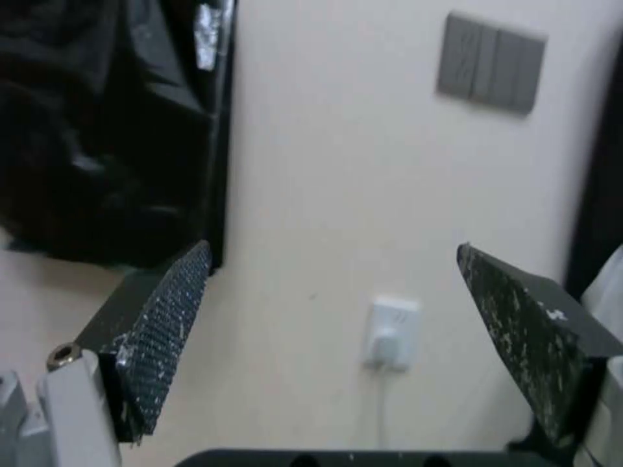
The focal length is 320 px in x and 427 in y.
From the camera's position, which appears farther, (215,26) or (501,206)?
(501,206)

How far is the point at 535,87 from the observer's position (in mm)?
483

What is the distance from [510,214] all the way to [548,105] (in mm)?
139

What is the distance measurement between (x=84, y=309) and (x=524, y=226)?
0.724 m

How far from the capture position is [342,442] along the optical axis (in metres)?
0.565

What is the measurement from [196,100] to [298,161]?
165 millimetres

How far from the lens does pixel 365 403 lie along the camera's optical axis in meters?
0.558

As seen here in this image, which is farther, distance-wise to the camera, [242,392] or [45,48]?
[242,392]

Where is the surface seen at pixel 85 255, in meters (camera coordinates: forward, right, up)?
(0.401, -0.293, -0.021)

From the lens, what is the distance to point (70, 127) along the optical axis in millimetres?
374

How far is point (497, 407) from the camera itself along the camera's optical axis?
0.597 meters

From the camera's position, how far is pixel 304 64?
0.460 metres

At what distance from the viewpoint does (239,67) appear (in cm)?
44.1

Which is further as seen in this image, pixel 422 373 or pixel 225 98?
pixel 422 373

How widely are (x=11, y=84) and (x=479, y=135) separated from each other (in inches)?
25.05

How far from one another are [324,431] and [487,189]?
418mm

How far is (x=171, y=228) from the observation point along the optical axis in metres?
0.393

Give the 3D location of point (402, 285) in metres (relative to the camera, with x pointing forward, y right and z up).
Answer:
(0.532, 0.151, -0.066)

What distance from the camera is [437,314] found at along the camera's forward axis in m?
0.549

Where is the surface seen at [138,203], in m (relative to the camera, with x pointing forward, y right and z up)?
(0.387, -0.216, 0.028)

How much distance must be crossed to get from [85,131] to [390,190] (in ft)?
1.381
